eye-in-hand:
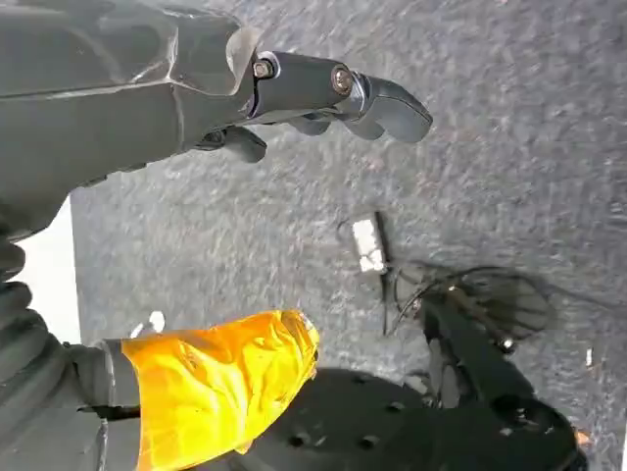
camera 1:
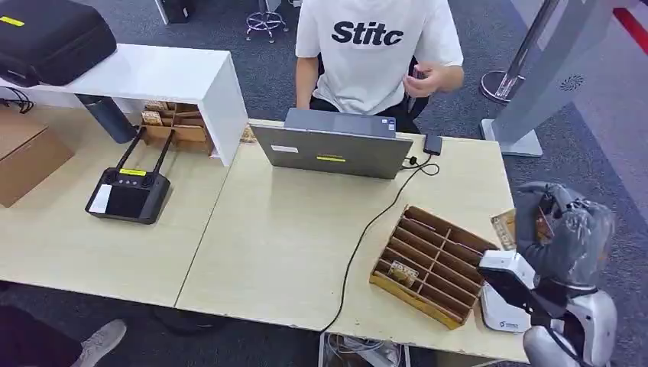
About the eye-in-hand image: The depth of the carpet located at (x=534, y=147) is 58.8 cm.
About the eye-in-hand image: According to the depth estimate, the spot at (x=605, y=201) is 55.3 cm from the camera.
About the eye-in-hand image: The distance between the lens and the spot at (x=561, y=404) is 61.4 cm.
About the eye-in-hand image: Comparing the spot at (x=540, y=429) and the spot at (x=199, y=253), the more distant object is the spot at (x=199, y=253).
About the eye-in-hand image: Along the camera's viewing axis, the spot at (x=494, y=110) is 60.8 cm out.
